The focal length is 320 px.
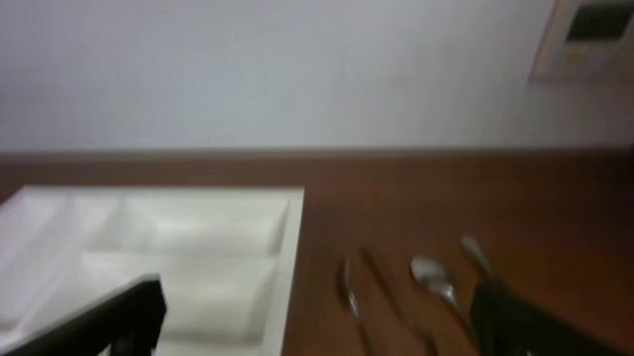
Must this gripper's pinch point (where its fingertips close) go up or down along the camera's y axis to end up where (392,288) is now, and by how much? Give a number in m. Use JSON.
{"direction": "down", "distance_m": 0.097}

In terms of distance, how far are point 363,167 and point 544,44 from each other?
1.136 feet

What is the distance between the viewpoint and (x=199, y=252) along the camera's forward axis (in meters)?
0.432

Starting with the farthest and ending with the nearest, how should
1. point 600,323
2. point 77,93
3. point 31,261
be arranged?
point 77,93, point 31,261, point 600,323

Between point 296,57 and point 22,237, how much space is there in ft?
1.629

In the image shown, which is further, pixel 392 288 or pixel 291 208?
pixel 291 208

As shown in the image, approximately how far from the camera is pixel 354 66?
548 mm

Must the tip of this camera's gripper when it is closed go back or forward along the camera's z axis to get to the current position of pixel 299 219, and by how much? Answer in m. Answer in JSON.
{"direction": "forward", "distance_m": 0.315}

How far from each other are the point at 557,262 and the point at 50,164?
87.7cm

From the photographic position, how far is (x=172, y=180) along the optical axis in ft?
1.891

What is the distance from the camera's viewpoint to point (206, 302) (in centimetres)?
37.0

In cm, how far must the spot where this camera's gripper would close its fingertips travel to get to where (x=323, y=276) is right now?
31.4

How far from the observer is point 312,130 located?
24.36 inches

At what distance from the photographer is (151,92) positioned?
59.1 cm

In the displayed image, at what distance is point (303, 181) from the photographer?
559mm

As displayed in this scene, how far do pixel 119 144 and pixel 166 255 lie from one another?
39.8 cm

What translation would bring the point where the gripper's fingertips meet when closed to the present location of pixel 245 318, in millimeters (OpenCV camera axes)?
(-76, 122, 257)

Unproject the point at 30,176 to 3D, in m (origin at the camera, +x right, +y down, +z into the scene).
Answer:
(-0.541, 0.000, 0.606)

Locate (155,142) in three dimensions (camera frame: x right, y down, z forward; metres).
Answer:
(-0.323, -0.069, 0.651)

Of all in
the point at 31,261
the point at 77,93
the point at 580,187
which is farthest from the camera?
the point at 77,93

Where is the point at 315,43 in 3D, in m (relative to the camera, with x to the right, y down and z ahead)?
(0.002, -0.221, 0.529)

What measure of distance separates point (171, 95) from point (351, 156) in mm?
354

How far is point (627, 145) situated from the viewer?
604 mm

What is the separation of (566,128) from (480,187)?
0.750ft

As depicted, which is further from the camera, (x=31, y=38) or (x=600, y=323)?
(x=31, y=38)

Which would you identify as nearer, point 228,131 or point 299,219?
point 299,219

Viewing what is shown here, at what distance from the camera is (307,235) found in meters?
0.453
